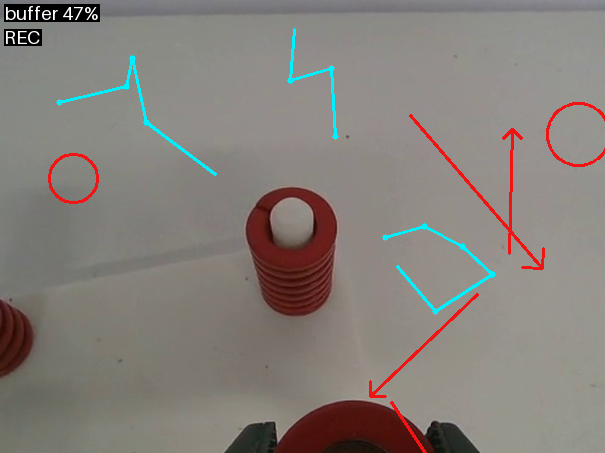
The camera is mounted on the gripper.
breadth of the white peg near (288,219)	0.013 m
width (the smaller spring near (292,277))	0.027 m
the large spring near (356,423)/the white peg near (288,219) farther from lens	The white peg
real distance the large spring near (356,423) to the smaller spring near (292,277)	0.085 m
